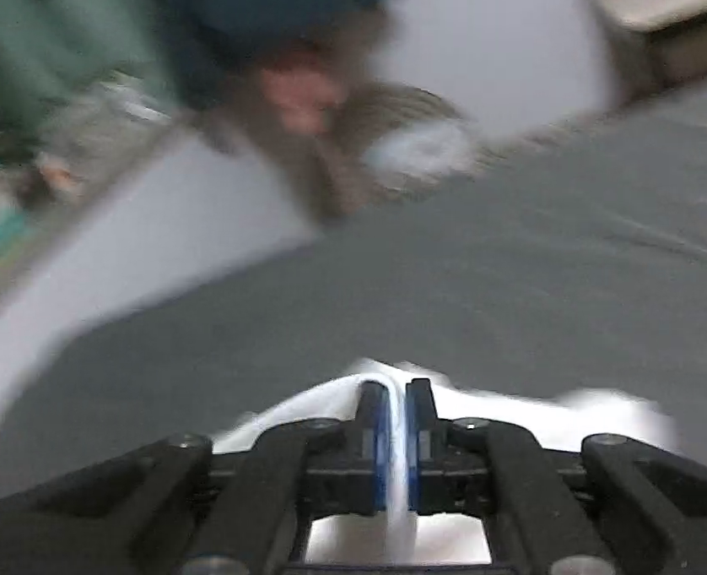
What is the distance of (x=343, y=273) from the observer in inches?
22.74

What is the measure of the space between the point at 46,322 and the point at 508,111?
1328 mm

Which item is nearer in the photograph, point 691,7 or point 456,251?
point 456,251

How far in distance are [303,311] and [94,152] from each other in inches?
41.42

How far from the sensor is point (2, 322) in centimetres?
84.9

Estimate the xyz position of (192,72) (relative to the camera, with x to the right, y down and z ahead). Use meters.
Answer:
(-0.380, -0.495, 1.374)

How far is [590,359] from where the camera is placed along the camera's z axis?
0.326m

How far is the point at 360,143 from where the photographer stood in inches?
67.63

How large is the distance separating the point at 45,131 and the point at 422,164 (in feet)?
3.086

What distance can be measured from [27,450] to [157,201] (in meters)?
0.760

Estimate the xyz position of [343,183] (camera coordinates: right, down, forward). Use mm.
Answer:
(-28, -287, 1732)

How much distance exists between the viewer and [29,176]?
1299mm

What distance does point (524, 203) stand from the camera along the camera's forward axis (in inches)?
19.95

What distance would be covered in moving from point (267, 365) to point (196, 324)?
180mm

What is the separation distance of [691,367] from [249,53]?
1307mm

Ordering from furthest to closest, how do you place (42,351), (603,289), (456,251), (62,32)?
(62,32), (42,351), (456,251), (603,289)

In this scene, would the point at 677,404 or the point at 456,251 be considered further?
the point at 456,251

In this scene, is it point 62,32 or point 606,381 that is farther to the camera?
point 62,32

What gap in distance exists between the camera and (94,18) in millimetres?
1264

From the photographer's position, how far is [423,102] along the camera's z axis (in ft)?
5.576

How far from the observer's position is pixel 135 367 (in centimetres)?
63.7

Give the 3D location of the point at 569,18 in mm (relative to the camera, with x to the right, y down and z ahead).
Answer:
(575, -720, 1507)

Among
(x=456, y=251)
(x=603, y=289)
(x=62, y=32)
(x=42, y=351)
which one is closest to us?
(x=603, y=289)
